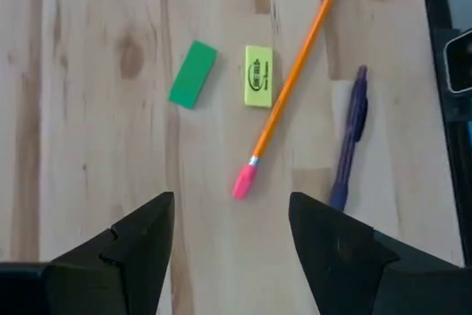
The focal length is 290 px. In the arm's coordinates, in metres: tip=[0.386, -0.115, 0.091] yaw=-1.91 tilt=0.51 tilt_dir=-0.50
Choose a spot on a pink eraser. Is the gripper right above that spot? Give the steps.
Pink eraser: at (246, 177)
Spot straight below the gripper: (213, 204)
Gap right in the image ≈ 0.023 m
Gap up in the image ≈ 0.020 m
Image right, in the arm's axes = (cos(yaw), sin(yaw)) = (cos(-1.91), sin(-1.91)) = (-0.333, -0.943)
Image up, in the arm's axes = (-sin(yaw), cos(yaw)) = (0.943, -0.333)
Move = gap right * image right + gap up * image up = 0.023 * (-0.333, -0.943) + 0.020 * (0.943, -0.333) = (0.011, -0.028) m
Goal = tip + move = (0.386, -0.115) + (0.011, -0.028) = (0.397, -0.143) m
Distance to move = sqrt(0.011^2 + (-0.028)^2) = 0.030 m
Lined up (within 0.02 m)? 0.030 >= 0.02, so no
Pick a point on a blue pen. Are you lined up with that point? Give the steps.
Blue pen: at (358, 99)
Spot straight below the gripper: (213, 204)
Gap right in the image ≈ 0.115 m
Gap up in the image ≈ 0.081 m
Image right, in the arm's axes = (cos(yaw), sin(yaw)) = (cos(-1.91), sin(-1.91)) = (-0.333, -0.943)
Image up, in the arm's axes = (-sin(yaw), cos(yaw)) = (0.943, -0.333)
Move = gap right * image right + gap up * image up = 0.115 * (-0.333, -0.943) + 0.081 * (0.943, -0.333) = (0.038, -0.135) m
Goal = tip + move = (0.386, -0.115) + (0.038, -0.135) = (0.424, -0.250) m
Distance to move = sqrt(0.038^2 + (-0.135)^2) = 0.140 m
Lined up (within 0.02 m)? 0.140 >= 0.02, so no
